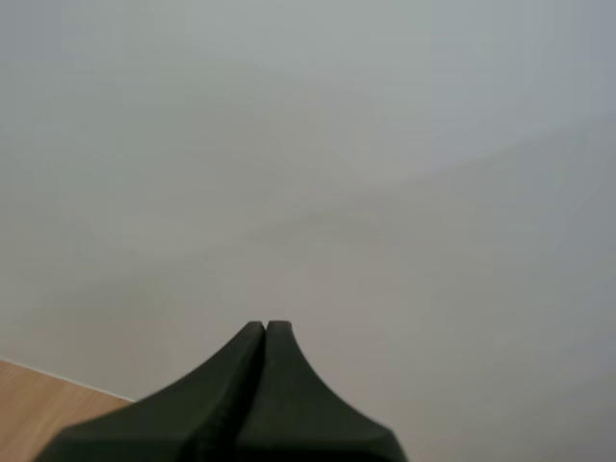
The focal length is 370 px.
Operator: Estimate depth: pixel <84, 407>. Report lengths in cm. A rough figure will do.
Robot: 42cm
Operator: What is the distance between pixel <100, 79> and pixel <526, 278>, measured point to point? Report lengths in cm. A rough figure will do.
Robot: 35cm
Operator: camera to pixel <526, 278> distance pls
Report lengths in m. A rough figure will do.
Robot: 0.29m
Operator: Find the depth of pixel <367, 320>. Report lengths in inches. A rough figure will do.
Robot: 13in
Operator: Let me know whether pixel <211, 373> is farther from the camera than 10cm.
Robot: nope
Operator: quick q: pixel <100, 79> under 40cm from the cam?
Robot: yep
